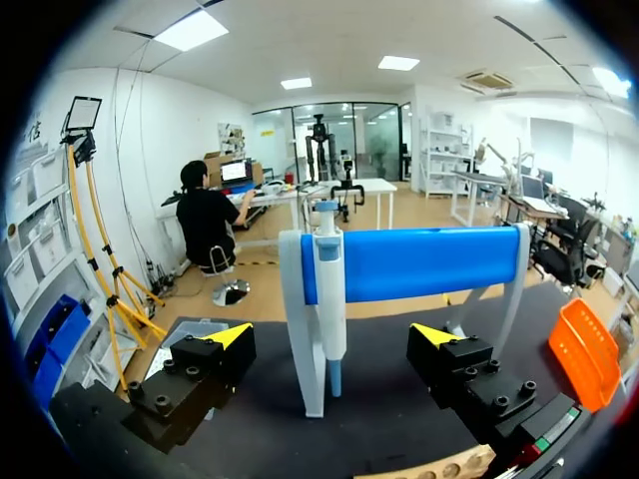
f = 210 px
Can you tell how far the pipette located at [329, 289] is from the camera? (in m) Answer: 0.170 m
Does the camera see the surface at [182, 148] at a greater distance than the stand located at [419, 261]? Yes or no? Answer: Yes
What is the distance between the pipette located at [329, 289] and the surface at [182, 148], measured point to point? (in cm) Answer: 329.5 cm
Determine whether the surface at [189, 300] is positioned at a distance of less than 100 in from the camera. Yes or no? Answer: Yes
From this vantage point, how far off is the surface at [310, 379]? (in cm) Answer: 22.6 cm
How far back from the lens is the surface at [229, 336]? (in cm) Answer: 8.6 cm
